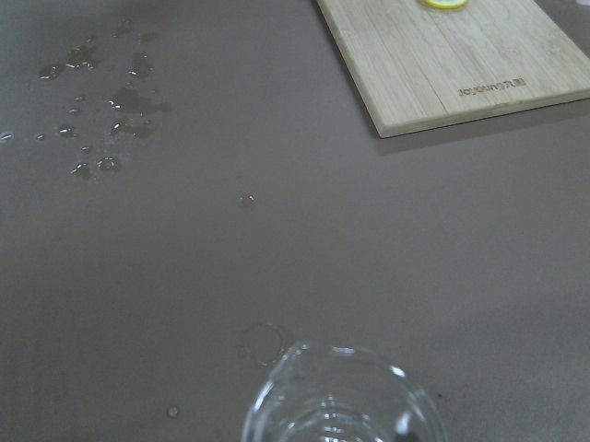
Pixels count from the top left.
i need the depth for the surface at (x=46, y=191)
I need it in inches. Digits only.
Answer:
14.9
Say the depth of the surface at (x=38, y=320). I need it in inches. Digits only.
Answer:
12.4
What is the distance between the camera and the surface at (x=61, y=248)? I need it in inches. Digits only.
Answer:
13.7
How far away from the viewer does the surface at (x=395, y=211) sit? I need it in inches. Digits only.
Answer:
14.3
